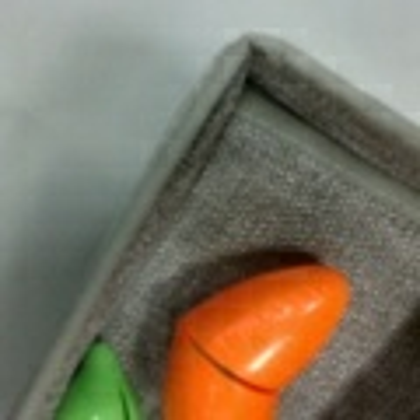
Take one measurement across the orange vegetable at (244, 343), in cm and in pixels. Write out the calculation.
Actual size: about 4.2 cm
Opposite edges: (173, 343), (320, 343)
Size in the image = 320 - 173 = 147 px
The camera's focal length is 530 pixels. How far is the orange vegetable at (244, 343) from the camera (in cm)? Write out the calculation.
Depth = focal length * actual size / size in the image = 530 * 4.2 / 147 = 15.1 cm
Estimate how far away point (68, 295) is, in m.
0.269
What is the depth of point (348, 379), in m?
0.179
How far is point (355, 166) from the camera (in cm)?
16.4
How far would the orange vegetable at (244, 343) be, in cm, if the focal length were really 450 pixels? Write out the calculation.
Depth = focal length * actual size / size in the image = 450 * 4.2 / 147 = 12.9 cm
